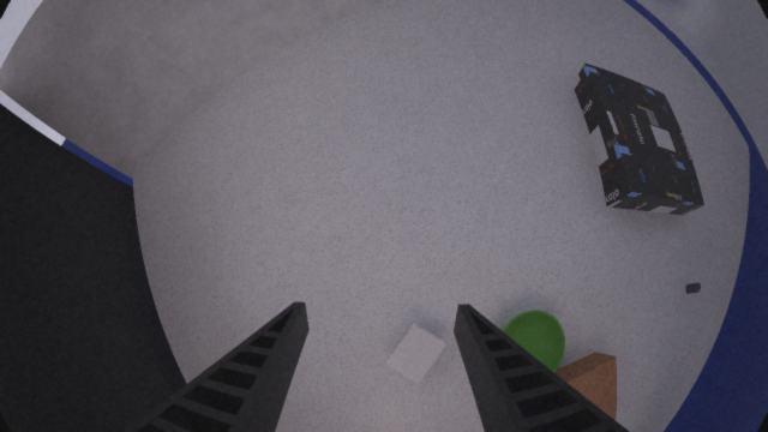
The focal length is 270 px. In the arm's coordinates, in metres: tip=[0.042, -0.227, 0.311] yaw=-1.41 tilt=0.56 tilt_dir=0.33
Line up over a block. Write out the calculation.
Block: at (415, 353)
Spot straight below the gripper: (400, 304)
Offset right in the picture ≈ 0.019 m
Offset up in the picture ≈ -0.054 m
Picture right, in the arm's axes = (cos(yaw), sin(yaw)) = (cos(-1.41), sin(-1.41)) = (0.160, -0.987)
Picture up, in the arm's axes = (-sin(yaw), cos(yaw)) = (0.987, 0.160)
Move = offset right × picture right + offset up × picture up = 0.019 × (0.160, -0.987) + (-0.054) × (0.987, 0.160) = (-0.050, -0.027) m
Goal = tip + move = (0.042, -0.227) + (-0.050, -0.027) = (-0.008, -0.254) m
Distance to move = √((-0.050)² + (-0.027)²) = 0.057 m
Lined up before the move (within 0.02 m)? 0.057 ≥ 0.02, so no
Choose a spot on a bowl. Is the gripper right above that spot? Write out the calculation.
Bowl: at (539, 336)
Spot straight below the gripper: (400, 304)
Offset right in the picture ≈ 0.176 m
Offset up in the picture ≈ -0.051 m
Picture right, in the arm's axes = (cos(yaw), sin(yaw)) = (cos(-1.41), sin(-1.41)) = (0.160, -0.987)
Picture up, in the arm's axes = (-sin(yaw), cos(yaw)) = (0.987, 0.160)
Move = offset right × picture right + offset up × picture up = 0.176 × (0.160, -0.987) + (-0.051) × (0.987, 0.160) = (-0.022, -0.182) m
Goal = tip + move = (0.042, -0.227) + (-0.022, -0.182) = (0.020, -0.409) m
Distance to move = √((-0.022)² + (-0.182)²) = 0.183 m
Lined up (within 0.02 m)? 0.183 ≥ 0.02, so no
